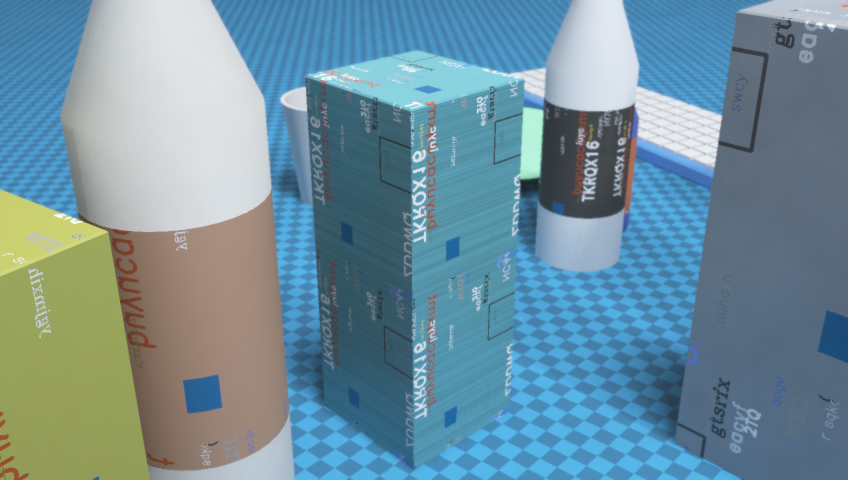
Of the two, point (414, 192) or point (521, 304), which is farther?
point (521, 304)

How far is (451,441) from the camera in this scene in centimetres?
45.3

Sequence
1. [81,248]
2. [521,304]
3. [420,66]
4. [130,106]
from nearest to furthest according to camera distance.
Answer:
[81,248] < [130,106] < [420,66] < [521,304]

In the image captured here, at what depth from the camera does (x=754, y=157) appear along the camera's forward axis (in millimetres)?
378

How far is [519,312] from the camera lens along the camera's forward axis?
57.6cm

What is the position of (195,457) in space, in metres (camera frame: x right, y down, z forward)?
(-0.095, 0.090, 0.376)

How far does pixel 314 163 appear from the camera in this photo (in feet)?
1.389

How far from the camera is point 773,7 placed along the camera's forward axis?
36.8 centimetres

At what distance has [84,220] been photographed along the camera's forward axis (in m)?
0.344

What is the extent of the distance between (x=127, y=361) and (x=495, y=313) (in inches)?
7.65

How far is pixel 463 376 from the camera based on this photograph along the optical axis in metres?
0.442

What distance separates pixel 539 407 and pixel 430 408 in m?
0.080

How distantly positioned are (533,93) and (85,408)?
28.91 inches

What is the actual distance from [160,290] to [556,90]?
12.83 inches

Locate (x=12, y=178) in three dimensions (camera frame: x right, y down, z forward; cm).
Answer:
(-35.7, -5.3, 78.6)

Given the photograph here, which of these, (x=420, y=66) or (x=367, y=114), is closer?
(x=367, y=114)

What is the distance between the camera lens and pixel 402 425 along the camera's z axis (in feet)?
1.425
